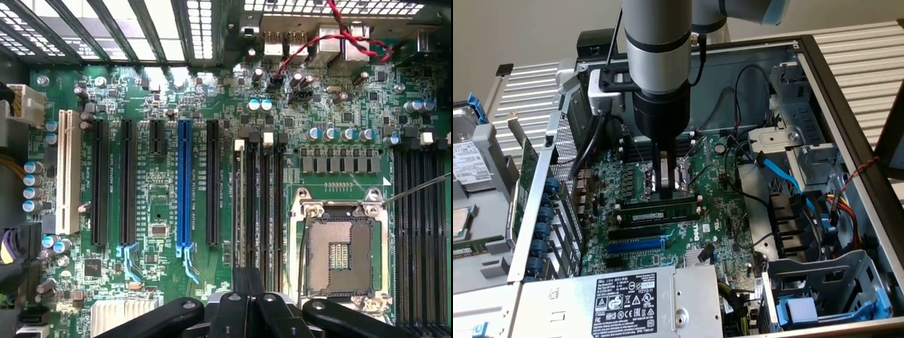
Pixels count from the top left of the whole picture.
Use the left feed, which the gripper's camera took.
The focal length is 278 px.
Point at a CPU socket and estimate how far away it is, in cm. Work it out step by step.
Pixel: (342, 257)
Opposite edges: (339, 218), (339, 296)
Span in the image = 296 − 218 = 78 px
True span ≈ 5.8 cm
Distance from the camera = focal length × true span ÷ span in the image = 278 × 5.8 ÷ 78 = 20.7 cm
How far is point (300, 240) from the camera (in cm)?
20.7
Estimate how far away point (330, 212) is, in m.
0.21
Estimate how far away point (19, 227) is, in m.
0.18
